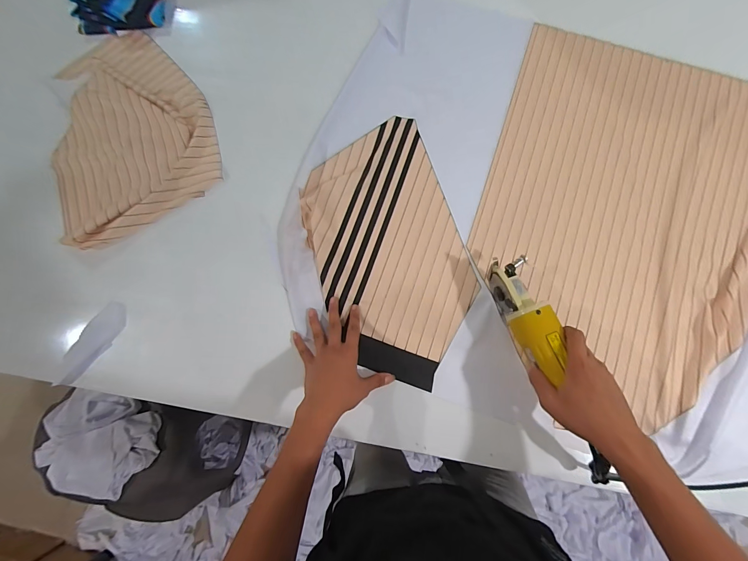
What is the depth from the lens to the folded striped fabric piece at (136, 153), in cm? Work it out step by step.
Opposite edges: (129, 32), (128, 235)
Actual span parallel to the image plane ≈ 37.4 cm
Span in pixels = √((129 - 128)² + (235 - 32)²) = 203 px
Focal length ≈ 330 px
Depth = focal length × actual span / span in pixels = 330 × 37.4 / 203 = 60.8 cm
